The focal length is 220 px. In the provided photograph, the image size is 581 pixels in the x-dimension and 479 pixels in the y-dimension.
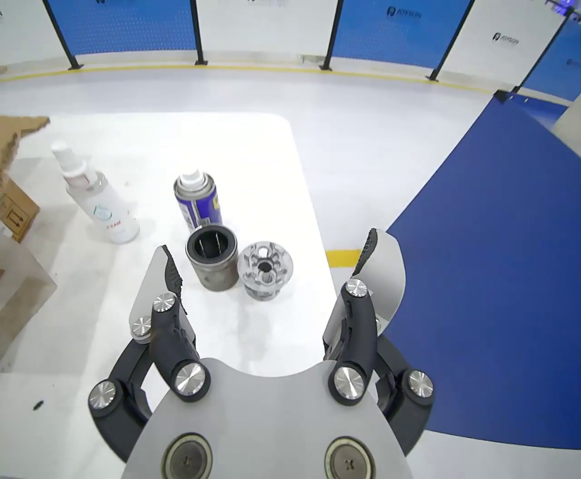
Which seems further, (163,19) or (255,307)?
(163,19)

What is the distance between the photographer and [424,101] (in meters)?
2.188

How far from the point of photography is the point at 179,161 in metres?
0.395

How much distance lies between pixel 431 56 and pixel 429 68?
0.442 feet

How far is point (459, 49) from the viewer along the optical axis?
87.06 inches

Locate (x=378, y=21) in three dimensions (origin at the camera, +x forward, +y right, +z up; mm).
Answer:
(2128, 1112, 2280)

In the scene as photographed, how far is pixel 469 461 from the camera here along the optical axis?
0.700 metres

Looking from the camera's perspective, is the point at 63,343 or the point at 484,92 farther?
the point at 484,92

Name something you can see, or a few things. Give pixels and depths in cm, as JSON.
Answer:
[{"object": "white spray bottle", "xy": [97, 199], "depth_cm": 23.5}, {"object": "blue spray can", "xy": [198, 197], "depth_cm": 22.5}, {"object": "dark metal cylinder", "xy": [212, 262], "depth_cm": 20.9}]

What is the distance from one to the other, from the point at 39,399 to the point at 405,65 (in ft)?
11.971

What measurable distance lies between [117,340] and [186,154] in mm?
312

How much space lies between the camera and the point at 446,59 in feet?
7.624

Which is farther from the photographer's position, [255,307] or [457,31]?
[457,31]

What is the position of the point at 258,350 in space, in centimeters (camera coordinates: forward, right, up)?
(23.4, -1.7, -11.8)

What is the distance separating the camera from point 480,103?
2.307 meters

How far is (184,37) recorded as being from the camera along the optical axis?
7.092 ft

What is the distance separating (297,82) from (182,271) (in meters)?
2.541

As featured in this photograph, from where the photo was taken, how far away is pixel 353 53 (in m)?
2.362
